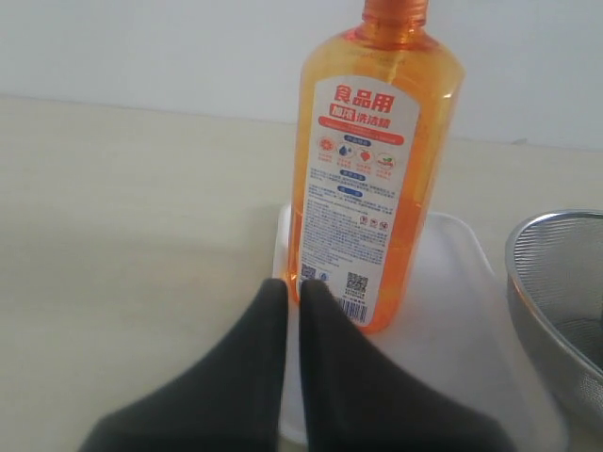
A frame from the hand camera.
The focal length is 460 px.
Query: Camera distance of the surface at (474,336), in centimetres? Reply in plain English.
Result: The z-distance from the camera to the surface at (474,336) is 35.4cm.
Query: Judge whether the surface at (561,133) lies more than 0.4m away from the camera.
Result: yes
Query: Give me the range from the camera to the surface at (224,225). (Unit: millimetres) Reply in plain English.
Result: The camera sees the surface at (224,225) at a depth of 437mm.
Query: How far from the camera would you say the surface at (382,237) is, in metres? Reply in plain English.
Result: From the viewpoint of this photo, the surface at (382,237) is 0.293m away.
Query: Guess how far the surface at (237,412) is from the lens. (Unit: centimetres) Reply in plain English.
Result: From the lens, the surface at (237,412) is about 5.8cm away.
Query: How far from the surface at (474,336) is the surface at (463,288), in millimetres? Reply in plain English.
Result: The surface at (474,336) lies at a distance from the surface at (463,288) of about 53mm.
